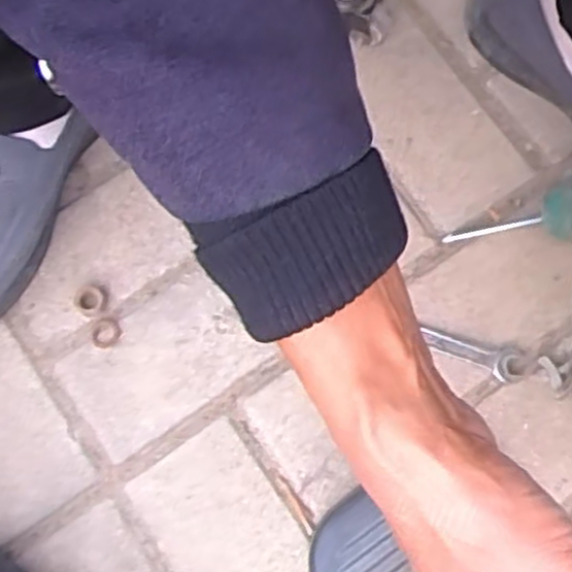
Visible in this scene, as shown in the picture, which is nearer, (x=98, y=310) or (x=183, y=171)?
(x=183, y=171)

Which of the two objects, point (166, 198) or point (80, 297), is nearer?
point (166, 198)

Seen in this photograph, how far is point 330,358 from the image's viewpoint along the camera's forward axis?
0.845ft

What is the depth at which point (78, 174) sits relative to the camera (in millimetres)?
584

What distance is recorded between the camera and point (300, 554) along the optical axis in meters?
0.540

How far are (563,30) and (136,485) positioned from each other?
1.417ft

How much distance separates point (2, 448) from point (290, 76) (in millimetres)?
414

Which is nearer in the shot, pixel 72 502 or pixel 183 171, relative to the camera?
pixel 183 171

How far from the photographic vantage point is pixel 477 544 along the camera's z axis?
0.255 meters

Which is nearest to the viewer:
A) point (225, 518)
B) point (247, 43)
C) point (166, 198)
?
point (247, 43)

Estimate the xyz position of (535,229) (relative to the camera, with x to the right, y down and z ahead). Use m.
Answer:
(0.192, -0.044, 0.581)

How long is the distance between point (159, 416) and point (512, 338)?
26.6 cm

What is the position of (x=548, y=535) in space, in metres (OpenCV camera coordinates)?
(0.088, 0.083, 0.257)

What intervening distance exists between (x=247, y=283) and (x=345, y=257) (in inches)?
1.34

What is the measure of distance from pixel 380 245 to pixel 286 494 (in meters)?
0.329

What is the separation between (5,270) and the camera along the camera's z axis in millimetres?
532

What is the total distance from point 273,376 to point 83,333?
0.143 metres

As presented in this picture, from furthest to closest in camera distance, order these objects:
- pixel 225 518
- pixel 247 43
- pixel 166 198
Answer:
pixel 225 518, pixel 166 198, pixel 247 43

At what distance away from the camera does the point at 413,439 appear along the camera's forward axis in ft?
0.842

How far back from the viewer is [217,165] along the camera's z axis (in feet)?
0.791

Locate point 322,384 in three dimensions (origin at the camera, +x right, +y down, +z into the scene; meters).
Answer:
(0.012, 0.034, 0.262)

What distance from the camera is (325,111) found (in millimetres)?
251

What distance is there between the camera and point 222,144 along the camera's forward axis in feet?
0.781
